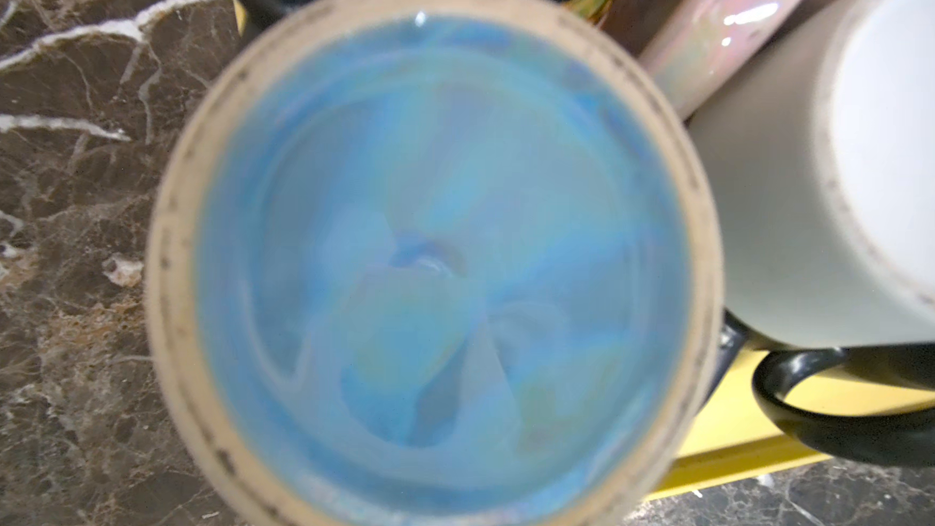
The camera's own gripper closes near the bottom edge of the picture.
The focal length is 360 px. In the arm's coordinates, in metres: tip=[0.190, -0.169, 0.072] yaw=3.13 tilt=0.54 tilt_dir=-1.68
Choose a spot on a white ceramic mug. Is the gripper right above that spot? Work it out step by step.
White ceramic mug: pixel (854, 155)
Spot straight below the gripper: (435, 443)
Gap right in the image ≈ 0.071 m
Gap up in the image ≈ 0.074 m
Image right, in the arm's axes = (cos(yaw), sin(yaw)) = (cos(3.13), sin(3.13)) = (-1.000, 0.012)
Image up, in the arm's axes = (-sin(yaw), cos(yaw)) = (-0.012, -1.000)
Move = gap right × image right + gap up × image up = 0.071 × (-1.000, 0.012) + 0.074 × (-0.012, -1.000) = (-0.072, -0.073) m
Target = tip + move = (0.190, -0.169) + (-0.072, -0.073) = (0.118, -0.242) m
Length of the move = √((-0.072)² + (-0.073)²) = 0.103 m
Lined up (within 0.02 m)? 0.103 ≥ 0.02, so no
